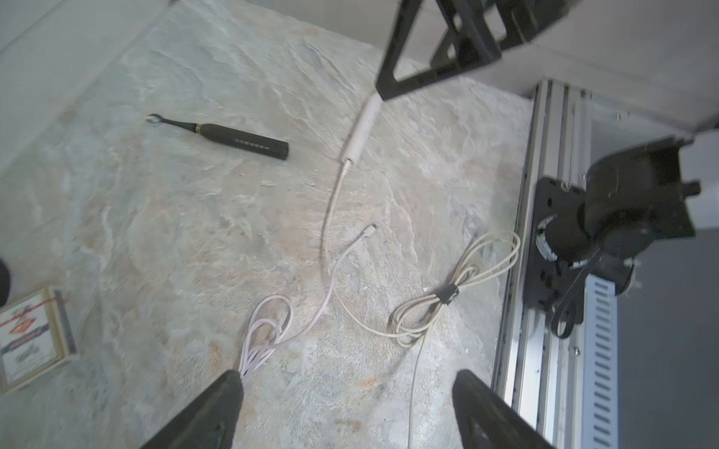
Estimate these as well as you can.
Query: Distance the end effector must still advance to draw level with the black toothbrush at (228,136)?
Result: 324 mm.
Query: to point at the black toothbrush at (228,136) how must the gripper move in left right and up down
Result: 175 mm to the left, 44 mm up.
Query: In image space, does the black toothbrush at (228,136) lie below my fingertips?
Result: No.
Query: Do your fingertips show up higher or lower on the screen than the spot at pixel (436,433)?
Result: Higher.
